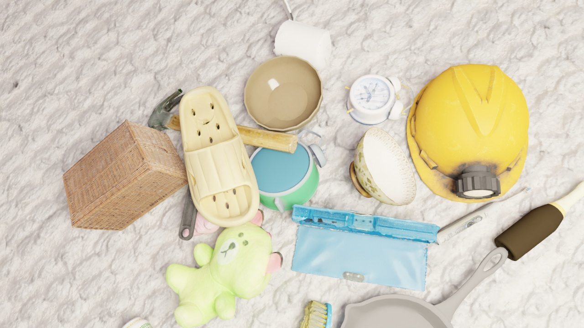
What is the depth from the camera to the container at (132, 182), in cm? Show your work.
Edge pixels: (70, 220), (173, 145)
Actual size across the line of sight ≈ 22.9 cm
Size in pixels = sqrt((173 - 70)^2 + (220 - 145)^2) = 127 px
Focal length ≈ 420 px
Depth = focal length * actual size / size in pixels = 420 * 22.9 / 127 = 75.7 cm
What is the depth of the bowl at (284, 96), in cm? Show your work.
Edge pixels: (244, 95), (322, 95)
Actual size across the line of sight ≈ 15.2 cm
Size in pixels = 322 - 244 = 78 px
Depth = focal length * actual size / size in pixels = 420 * 15.2 / 78 = 81.8 cm
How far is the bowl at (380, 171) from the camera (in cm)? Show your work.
Edge pixels: (384, 130), (384, 203)
Actual size across the line of sight ≈ 12.4 cm
Size in pixels = 203 - 130 = 73 px
Depth = focal length * actual size / size in pixels = 420 * 12.4 / 73 = 71.3 cm
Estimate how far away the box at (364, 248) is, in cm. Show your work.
Edge pixels: (291, 219), (435, 241)
Actual size across the line of sight ≈ 23.9 cm
Size in pixels = sqrt((435 - 291)^2 + (241 - 219)^2) = 146 px
Depth = focal length * actual size / size in pixels = 420 * 23.9 / 146 = 68.8 cm
